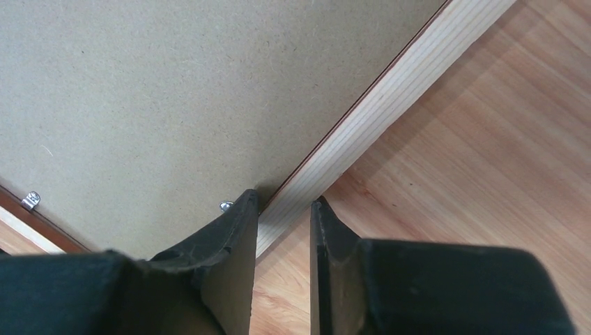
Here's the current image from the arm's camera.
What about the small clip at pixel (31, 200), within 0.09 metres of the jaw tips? no
